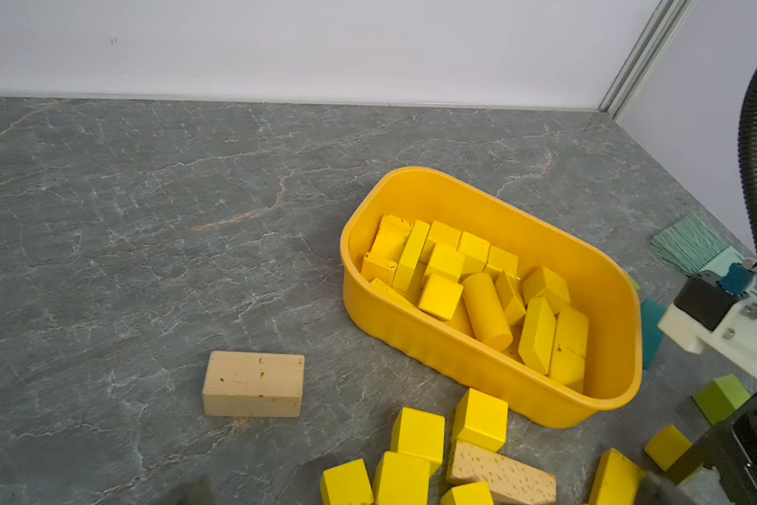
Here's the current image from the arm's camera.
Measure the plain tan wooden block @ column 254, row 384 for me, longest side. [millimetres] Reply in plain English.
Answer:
around 59mm
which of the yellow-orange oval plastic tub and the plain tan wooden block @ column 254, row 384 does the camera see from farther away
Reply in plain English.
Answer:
the yellow-orange oval plastic tub
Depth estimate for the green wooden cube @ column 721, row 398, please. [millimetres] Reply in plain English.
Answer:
384mm.
